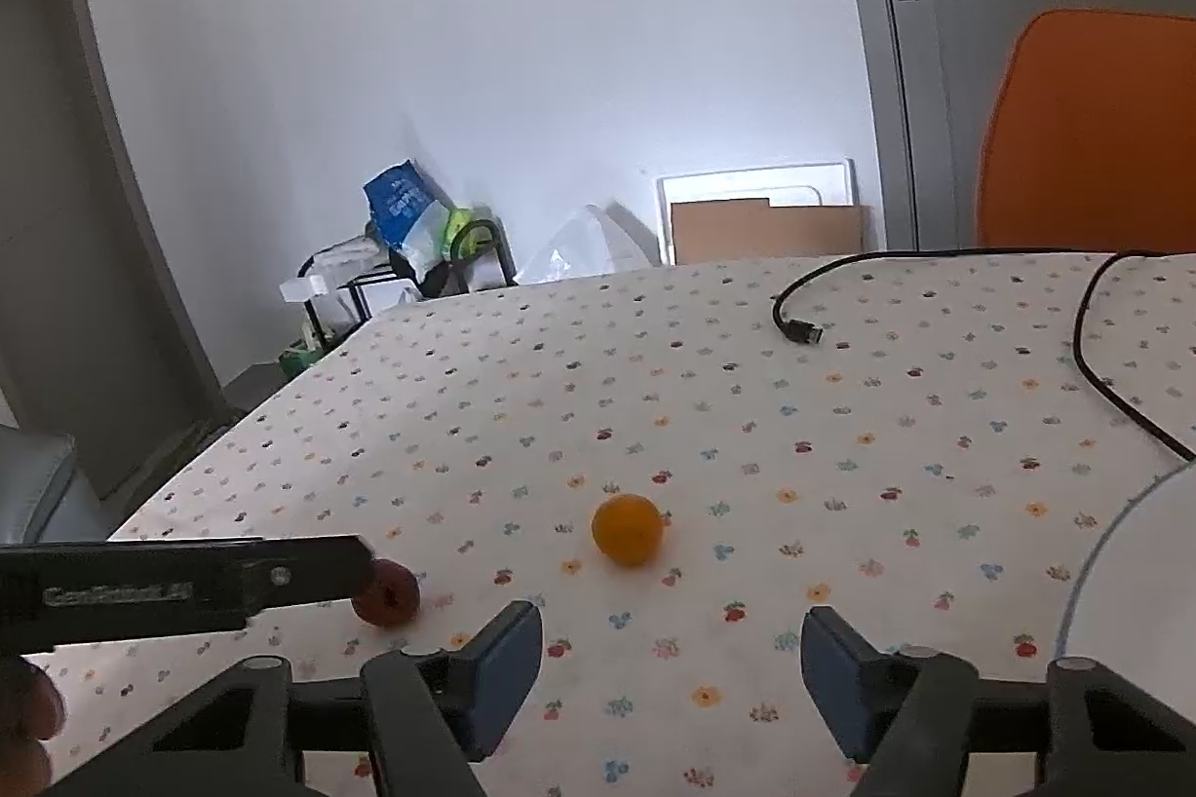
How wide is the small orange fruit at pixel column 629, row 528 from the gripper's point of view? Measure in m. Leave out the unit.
0.025
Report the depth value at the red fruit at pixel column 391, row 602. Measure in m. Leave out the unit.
0.239
